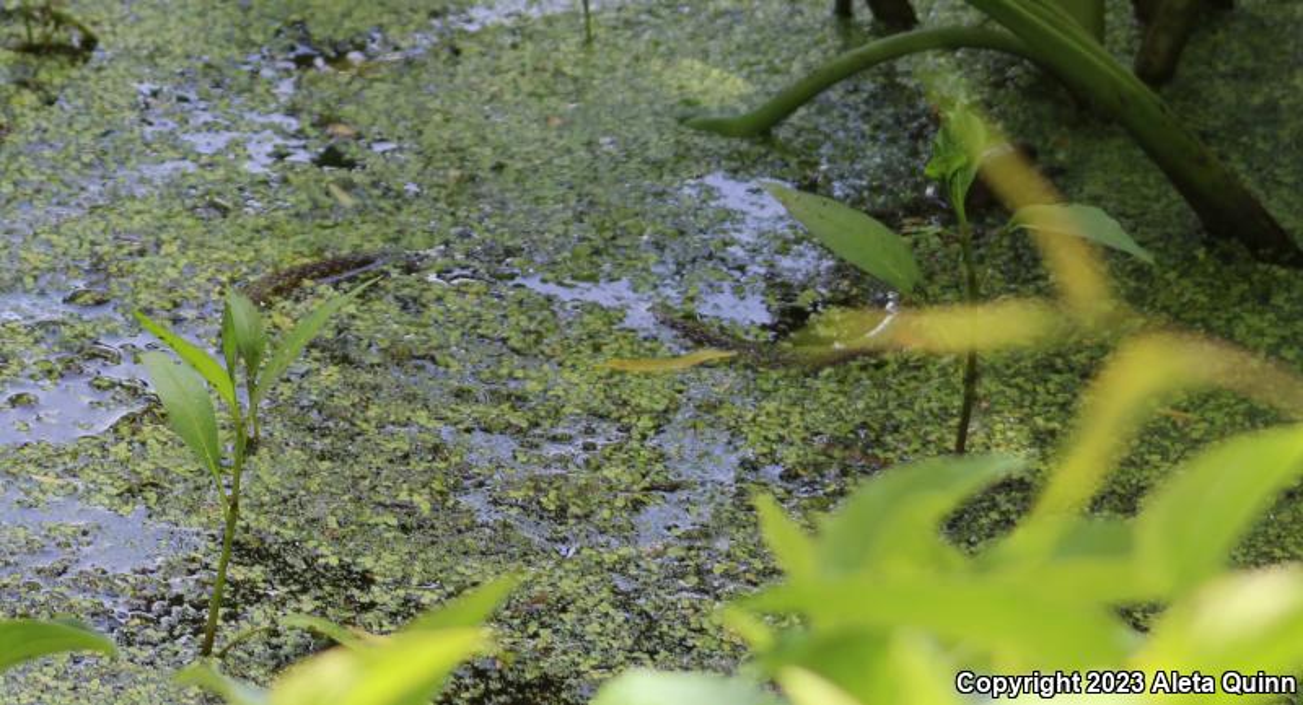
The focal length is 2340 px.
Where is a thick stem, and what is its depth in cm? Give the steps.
Position in the image: (854, 67)
Edges: (688, 126), (1010, 35)
Size in the image = √((1010 − 688)² + (126 − 35)²) = 335 px
Actual size ≈ 26.0 cm
Depth = focal length × actual size ÷ size in the image = 2340 × 26.0 ÷ 335 = 181.6 cm
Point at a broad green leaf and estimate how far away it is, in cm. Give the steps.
Position in the image: (904, 515)
Edges: (818, 564), (1010, 456)
Size in the image = √((1010 − 818)² + (564 − 456)²) = 220 px
Actual size ≈ 6.4 cm
Depth = focal length × actual size ÷ size in the image = 2340 × 6.4 ÷ 220 = 68.1 cm
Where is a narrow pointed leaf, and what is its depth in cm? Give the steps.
Position in the image: (852, 236)
Edges: (766, 184), (919, 277)
Size in the image = √((919 − 766)² + (277 − 184)²) = 179 px
Actual size ≈ 11.3 cm
Depth = focal length × actual size ÷ size in the image = 2340 × 11.3 ÷ 179 = 147.7 cm
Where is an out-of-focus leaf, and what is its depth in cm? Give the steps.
Position in the image: (965, 616)
Edges: (746, 599), (1134, 635)
Size in the image = √((1134 − 746)² + (635 − 599)²) = 390 px
Actual size ≈ 10.7 cm
Depth = focal length × actual size ÷ size in the image = 2340 × 10.7 ÷ 390 = 64.2 cm
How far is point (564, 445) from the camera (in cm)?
156.5
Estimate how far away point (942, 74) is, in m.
2.052
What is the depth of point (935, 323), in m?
1.693
